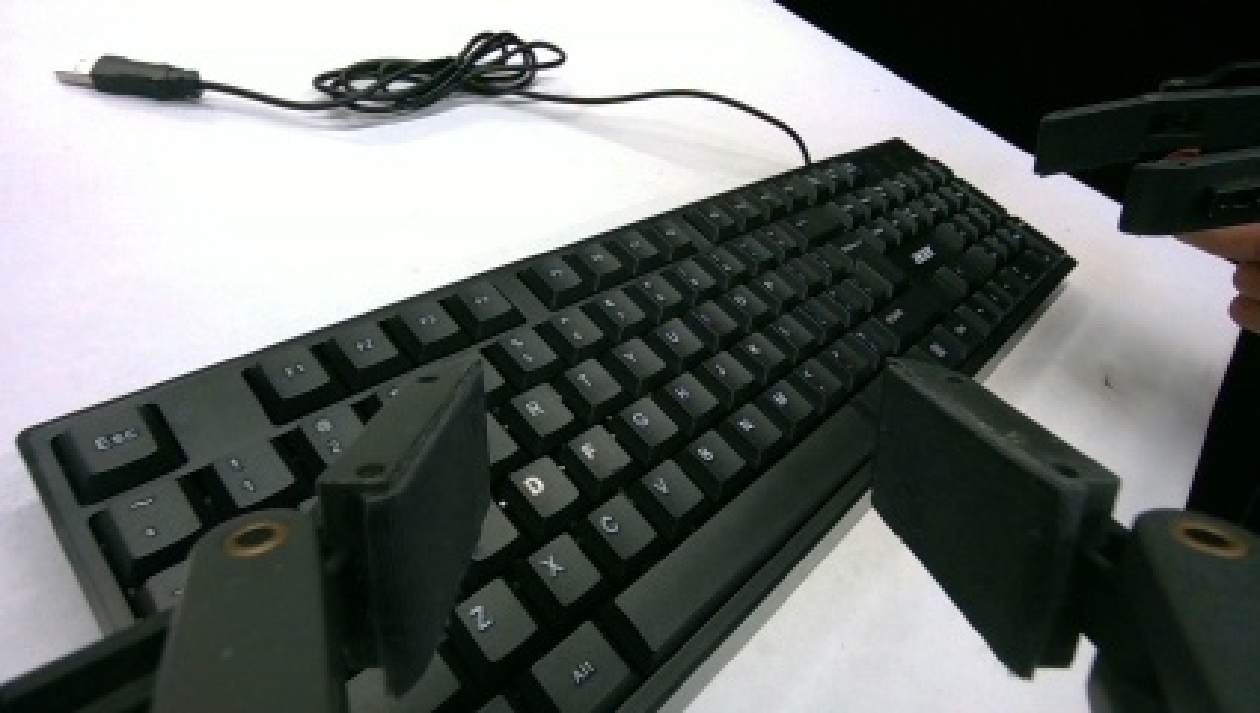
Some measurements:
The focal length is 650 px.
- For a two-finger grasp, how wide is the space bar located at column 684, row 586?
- 1.6 centimetres.
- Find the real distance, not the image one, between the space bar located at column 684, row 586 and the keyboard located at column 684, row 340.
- 8.2 centimetres.
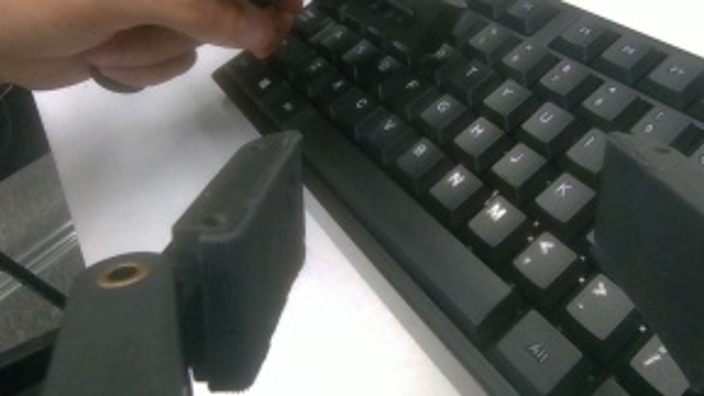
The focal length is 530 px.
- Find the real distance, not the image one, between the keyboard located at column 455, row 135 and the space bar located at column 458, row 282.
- 5.7 centimetres.
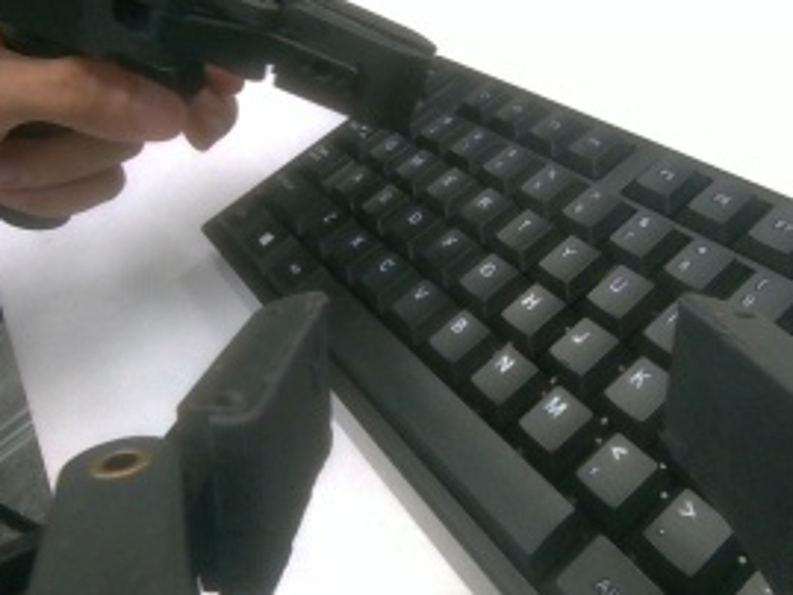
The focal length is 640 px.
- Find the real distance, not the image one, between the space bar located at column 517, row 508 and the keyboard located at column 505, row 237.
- 8.4 centimetres.
